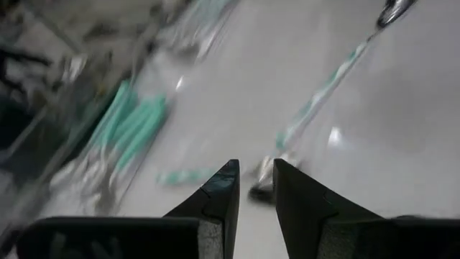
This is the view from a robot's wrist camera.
What is the remaining forward travel for the fingers to reach the teal-handled spoon located at (316, 97)?
(A) 2.9 centimetres
(B) 5.4 centimetres
(C) 18.1 centimetres
(D) 9.8 centimetres
C
Which way must you shift to be aligned with the teal-handled spoon located at (316, 97): left or right?
(A) left
(B) right
B
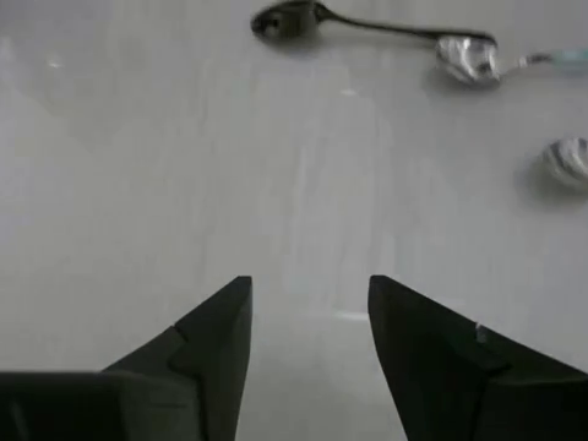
What is the remaining forward travel for the fingers to reach the dark spoon located at (368, 23)?
(A) 20.8 centimetres
(B) 96.0 centimetres
(C) 44.7 centimetres
A
Which way must you shift to be aligned with the dark spoon located at (368, 23): left or right?
(A) left
(B) right
B
